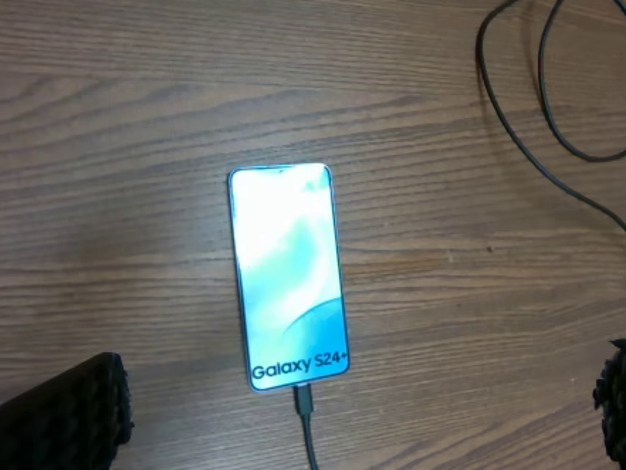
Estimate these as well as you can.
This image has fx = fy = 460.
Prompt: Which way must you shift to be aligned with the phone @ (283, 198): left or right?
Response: Easy: left.

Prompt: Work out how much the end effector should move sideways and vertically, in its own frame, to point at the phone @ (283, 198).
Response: It's 5.0 cm left and 6.5 cm down.

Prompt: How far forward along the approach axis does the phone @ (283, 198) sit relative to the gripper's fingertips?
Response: Around 23.7 cm to go.

